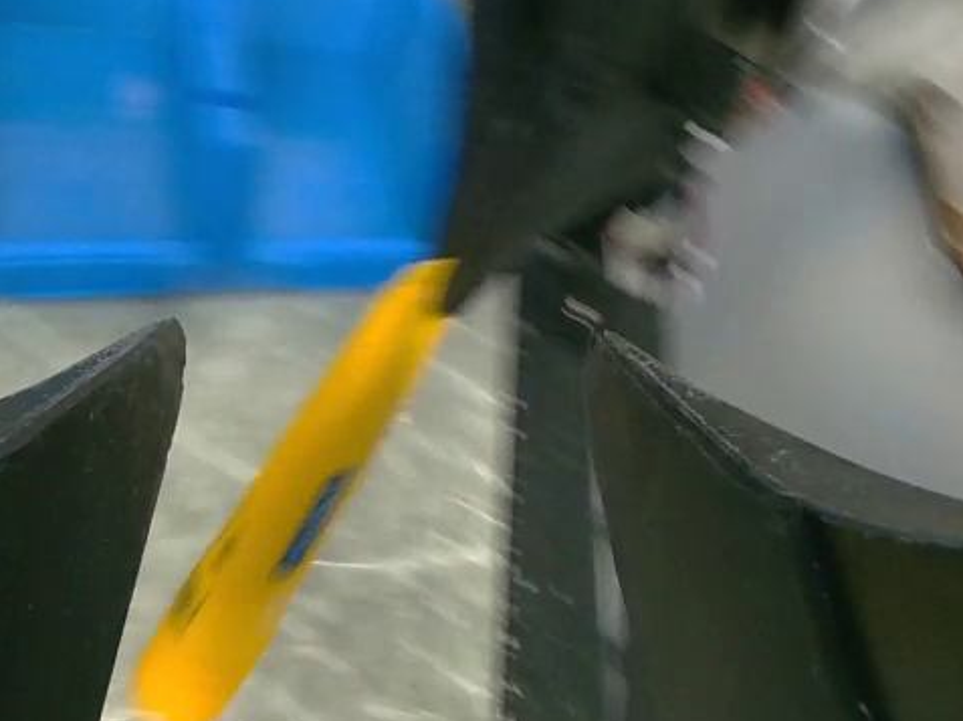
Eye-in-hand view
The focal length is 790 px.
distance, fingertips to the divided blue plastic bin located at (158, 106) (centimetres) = 44
